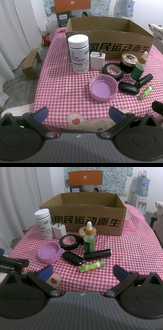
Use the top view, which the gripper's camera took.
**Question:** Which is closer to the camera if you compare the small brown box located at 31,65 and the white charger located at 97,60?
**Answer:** the white charger

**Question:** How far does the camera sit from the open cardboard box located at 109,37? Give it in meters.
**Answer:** 0.248 meters

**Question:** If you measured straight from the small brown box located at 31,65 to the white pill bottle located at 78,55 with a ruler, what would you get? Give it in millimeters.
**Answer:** 739 millimeters

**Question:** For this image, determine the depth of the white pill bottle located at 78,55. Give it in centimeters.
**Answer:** 23.0 centimeters

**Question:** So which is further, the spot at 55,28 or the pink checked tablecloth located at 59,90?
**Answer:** the spot at 55,28

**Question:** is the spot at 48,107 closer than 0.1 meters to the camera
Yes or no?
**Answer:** no

